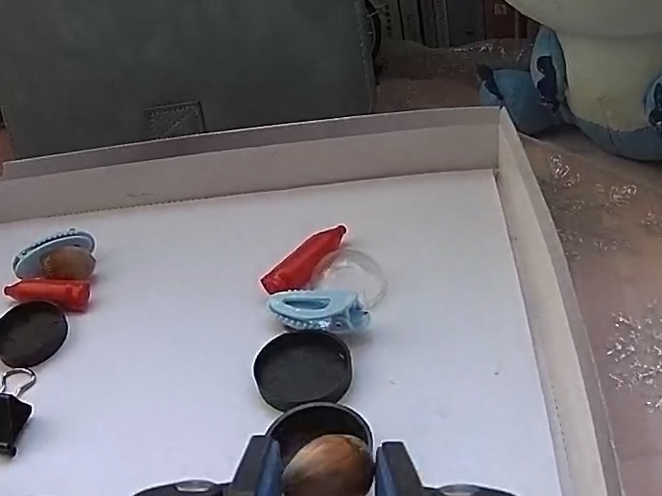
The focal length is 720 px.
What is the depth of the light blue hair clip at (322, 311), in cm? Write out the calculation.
Actual size ~ 3.6 cm
Endpoints: (270, 311), (367, 311)
Size in the image = 367 - 270 = 97 px
Distance from the camera = focal length * actual size / size in the image = 720 * 3.6 / 97 = 26.7 cm
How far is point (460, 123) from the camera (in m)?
0.314
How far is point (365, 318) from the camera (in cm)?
25.7
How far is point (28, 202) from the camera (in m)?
0.350
